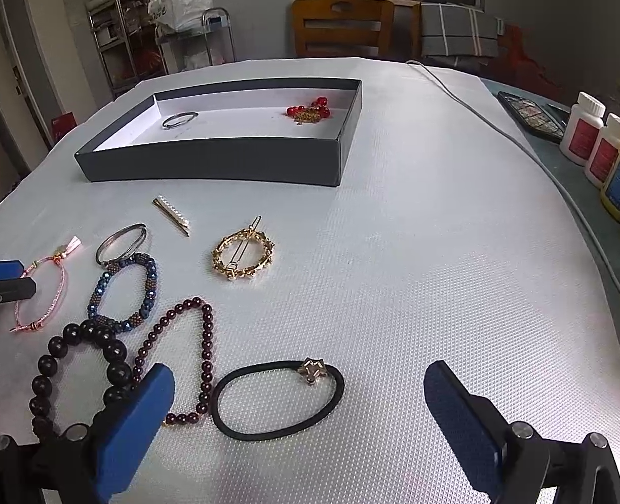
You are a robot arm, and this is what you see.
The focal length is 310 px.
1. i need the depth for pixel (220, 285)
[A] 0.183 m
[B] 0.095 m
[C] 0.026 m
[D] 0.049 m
[A]
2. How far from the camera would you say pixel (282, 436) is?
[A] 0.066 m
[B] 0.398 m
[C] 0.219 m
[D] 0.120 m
[D]
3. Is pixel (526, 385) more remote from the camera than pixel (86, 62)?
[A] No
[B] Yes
[A]
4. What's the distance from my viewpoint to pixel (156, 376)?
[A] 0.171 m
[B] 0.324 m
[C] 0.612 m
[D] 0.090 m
[D]
